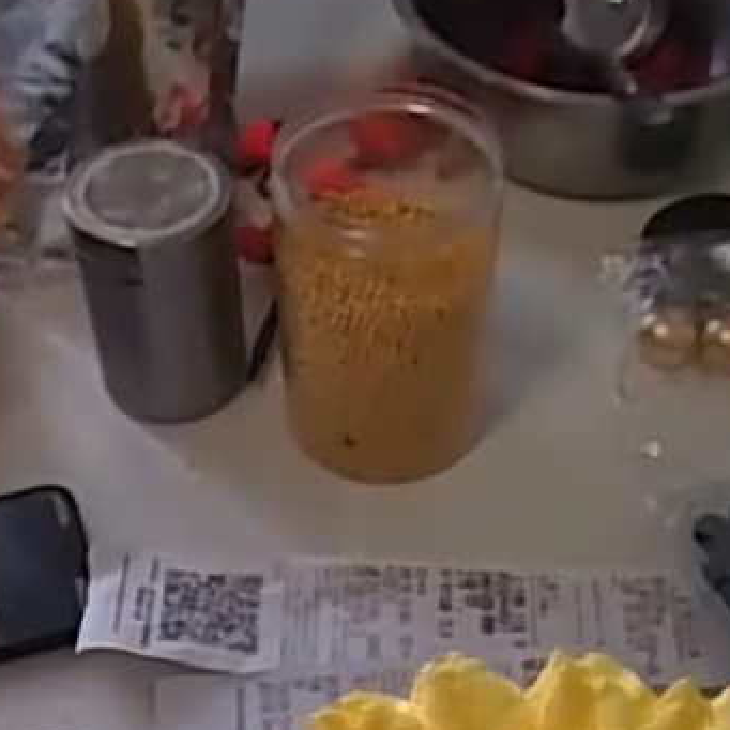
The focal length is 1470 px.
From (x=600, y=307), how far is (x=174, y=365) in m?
0.190

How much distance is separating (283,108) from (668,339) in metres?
0.207

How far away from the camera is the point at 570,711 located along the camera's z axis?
258 mm

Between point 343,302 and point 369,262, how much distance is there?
0.059ft

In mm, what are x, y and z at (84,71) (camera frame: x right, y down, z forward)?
(-116, -121, 619)

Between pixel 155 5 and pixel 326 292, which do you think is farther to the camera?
pixel 155 5

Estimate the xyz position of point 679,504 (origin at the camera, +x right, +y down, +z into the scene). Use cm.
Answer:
(12.4, 5.5, 57.6)

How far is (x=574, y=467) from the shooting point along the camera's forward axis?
0.615m

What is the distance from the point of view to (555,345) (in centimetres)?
65.3

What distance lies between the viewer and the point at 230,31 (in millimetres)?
668

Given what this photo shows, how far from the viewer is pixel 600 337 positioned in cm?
64.8

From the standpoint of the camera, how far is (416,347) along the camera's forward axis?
0.553 meters

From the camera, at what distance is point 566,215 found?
0.730 meters

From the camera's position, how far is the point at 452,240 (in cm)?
55.1

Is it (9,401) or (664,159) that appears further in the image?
(664,159)

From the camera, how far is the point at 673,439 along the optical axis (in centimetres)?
60.6

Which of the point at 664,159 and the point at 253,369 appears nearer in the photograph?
the point at 253,369

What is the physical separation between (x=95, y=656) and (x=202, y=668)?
0.040 m

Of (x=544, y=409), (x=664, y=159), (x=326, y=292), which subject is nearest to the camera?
(x=326, y=292)

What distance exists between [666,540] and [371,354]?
0.137m

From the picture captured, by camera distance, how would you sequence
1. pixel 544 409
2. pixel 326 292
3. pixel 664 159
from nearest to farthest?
pixel 326 292 → pixel 544 409 → pixel 664 159

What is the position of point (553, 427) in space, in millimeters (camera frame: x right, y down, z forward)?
(81, 27, 628)

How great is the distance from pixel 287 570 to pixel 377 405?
73 millimetres
